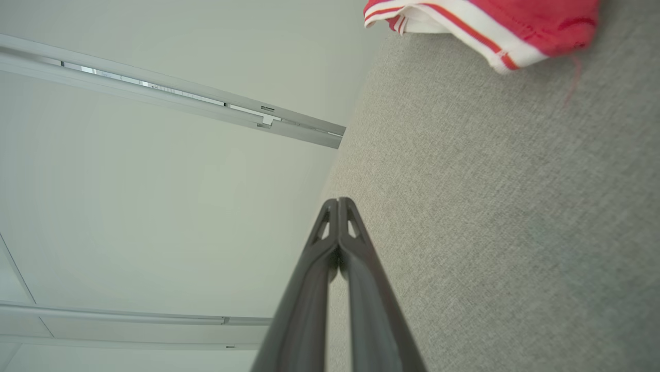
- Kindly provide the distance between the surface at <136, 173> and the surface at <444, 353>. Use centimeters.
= 81.3
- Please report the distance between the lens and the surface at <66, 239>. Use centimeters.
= 74.9
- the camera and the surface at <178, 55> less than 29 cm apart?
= No.
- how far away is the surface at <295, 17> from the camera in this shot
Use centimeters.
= 57.3
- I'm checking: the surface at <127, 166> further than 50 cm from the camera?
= Yes.
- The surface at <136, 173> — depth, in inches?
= 26.9
